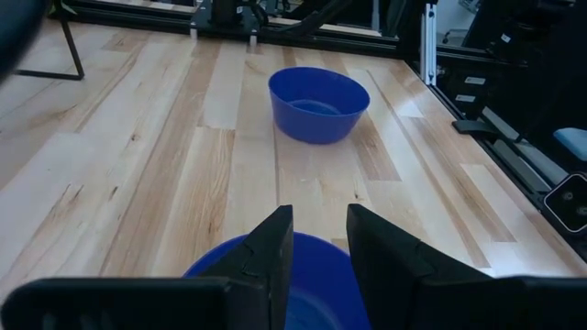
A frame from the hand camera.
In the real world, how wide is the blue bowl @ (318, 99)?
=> 11.2 centimetres or so.
